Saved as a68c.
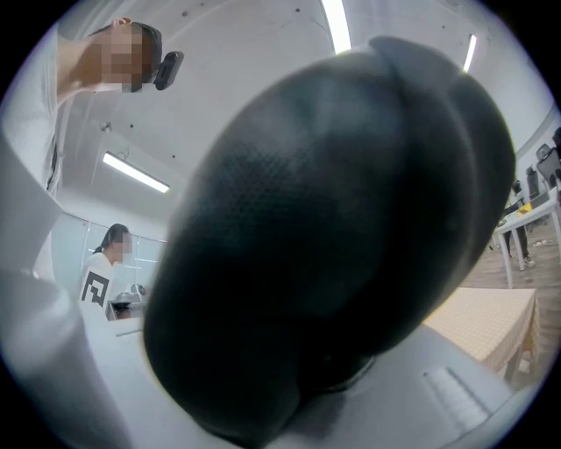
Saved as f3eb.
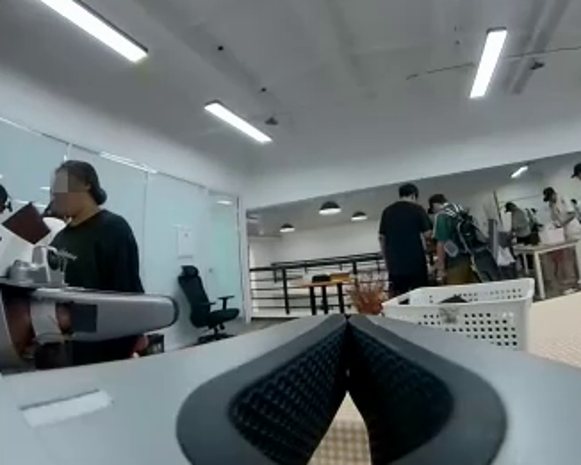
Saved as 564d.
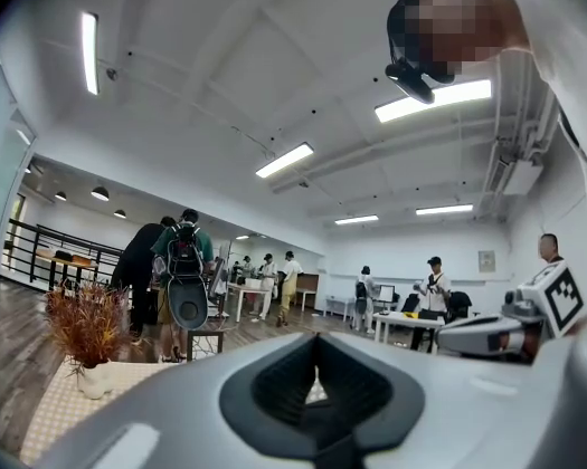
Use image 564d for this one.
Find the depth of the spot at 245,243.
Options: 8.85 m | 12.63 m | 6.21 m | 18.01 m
6.21 m
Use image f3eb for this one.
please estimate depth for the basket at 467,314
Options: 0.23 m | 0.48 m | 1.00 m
0.48 m
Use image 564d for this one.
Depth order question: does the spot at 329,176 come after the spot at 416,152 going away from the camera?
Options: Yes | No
Yes
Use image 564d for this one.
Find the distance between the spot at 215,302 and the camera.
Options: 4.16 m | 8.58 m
4.16 m
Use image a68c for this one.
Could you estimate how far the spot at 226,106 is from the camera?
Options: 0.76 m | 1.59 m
1.59 m
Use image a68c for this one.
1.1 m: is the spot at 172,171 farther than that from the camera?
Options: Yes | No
Yes
